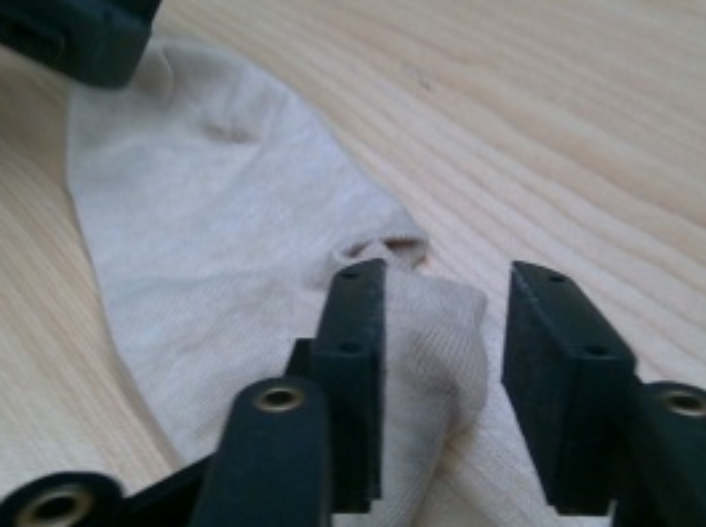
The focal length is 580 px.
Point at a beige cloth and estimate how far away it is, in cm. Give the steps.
Pixel: (233, 208)
Edges: (147, 400), (374, 187)
Apparent size = √((374 - 147)² + (400 - 187)²) = 311 px
Actual size ≈ 8.5 cm
Depth = focal length × actual size / apparent size = 580 × 8.5 / 311 = 15.9 cm
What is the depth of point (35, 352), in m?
0.153
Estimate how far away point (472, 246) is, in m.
0.167
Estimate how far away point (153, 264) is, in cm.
16.4
